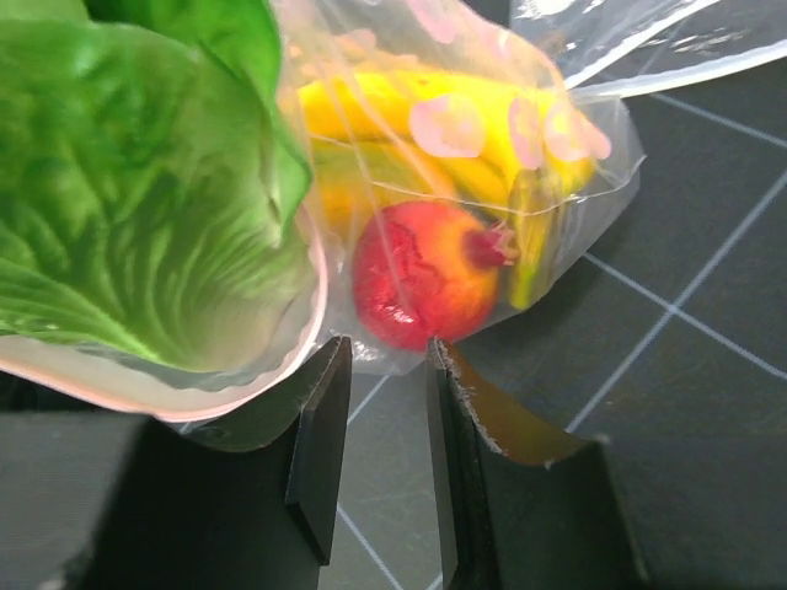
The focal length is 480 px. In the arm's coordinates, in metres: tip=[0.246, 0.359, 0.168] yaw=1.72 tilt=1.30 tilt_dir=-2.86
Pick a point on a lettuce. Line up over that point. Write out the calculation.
Lettuce: pixel (154, 172)
Spot straight below the gripper: (501, 418)
Error right in the picture ≈ -0.004 m
Error up in the picture ≈ 0.011 m
Picture right, in the arm's axes = (cos(yaw), sin(yaw)) = (cos(1.72), sin(1.72)) = (-0.149, 0.989)
Picture up, in the arm's axes = (-sin(yaw), cos(yaw)) = (-0.989, -0.149)
Move = error right × picture right + error up × picture up = -0.004 × (-0.149, 0.989) + 0.011 × (-0.989, -0.149) = (-0.010, -0.006) m
New position = tip + move = (0.246, 0.359) + (-0.010, -0.006) = (0.236, 0.353) m
Length of the move = √((-0.010)² + (-0.006)²) = 0.012 m
Lined up to begin with (within 0.02 m)? 0.012 < 0.02, so yes
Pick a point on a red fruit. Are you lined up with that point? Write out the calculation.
Red fruit: pixel (427, 261)
Spot straight below the gripper: (501, 418)
Error right in the picture ≈ 0.005 m, ignoring height (the point only appears left of the landing spot because of the viewpoint)
Error up in the picture ≈ 0.041 m
Picture right, in the arm's axes = (cos(yaw), sin(yaw)) = (cos(1.72), sin(1.72)) = (-0.149, 0.989)
Picture up, in the arm's axes = (-sin(yaw), cos(yaw)) = (-0.989, -0.149)
Move = error right × picture right + error up × picture up = 0.005 × (-0.149, 0.989) + 0.041 × (-0.989, -0.149) = (-0.041, -0.001) m
New position = tip + move = (0.246, 0.359) + (-0.041, -0.001) = (0.205, 0.358) m
Length of the move = √((-0.041)² + (-0.001)²) = 0.041 m
Lined up (within 0.02 m)? 0.041 ≥ 0.02, so no
